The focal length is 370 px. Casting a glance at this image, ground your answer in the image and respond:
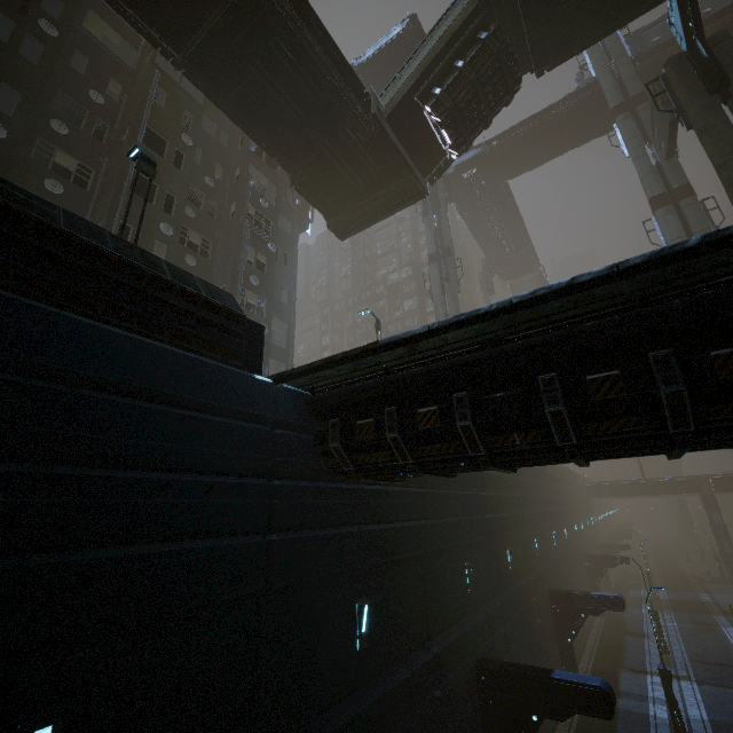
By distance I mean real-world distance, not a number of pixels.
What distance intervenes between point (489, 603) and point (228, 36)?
78.4ft

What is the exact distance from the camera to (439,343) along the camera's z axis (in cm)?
639

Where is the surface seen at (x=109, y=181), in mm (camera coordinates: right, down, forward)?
(-11696, -8414, 16672)

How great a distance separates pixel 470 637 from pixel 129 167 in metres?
22.6

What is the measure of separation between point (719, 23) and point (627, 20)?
20229 millimetres

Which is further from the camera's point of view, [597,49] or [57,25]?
[597,49]

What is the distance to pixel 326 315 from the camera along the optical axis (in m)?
68.2

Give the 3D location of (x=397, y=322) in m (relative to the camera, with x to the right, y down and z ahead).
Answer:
(4.85, -6.79, 56.44)

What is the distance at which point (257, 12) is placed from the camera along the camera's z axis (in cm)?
1312

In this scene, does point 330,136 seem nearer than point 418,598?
No

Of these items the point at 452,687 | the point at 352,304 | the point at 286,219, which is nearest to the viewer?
the point at 452,687

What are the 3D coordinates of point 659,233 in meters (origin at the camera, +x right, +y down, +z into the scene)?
(19.01, -8.67, 23.81)

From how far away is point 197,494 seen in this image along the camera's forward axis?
5.45 meters

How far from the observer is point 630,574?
51469mm

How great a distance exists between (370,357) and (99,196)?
16.6 meters

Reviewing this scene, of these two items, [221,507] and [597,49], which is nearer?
[221,507]

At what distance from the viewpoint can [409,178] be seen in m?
19.4

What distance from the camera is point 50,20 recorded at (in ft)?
49.9

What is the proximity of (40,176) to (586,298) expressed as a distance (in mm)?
20135

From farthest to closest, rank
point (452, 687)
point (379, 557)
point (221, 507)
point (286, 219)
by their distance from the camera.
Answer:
point (286, 219) > point (452, 687) > point (379, 557) > point (221, 507)

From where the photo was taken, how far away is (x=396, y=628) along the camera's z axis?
353 inches

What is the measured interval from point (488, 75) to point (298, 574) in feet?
66.0

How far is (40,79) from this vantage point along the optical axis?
47.0 ft
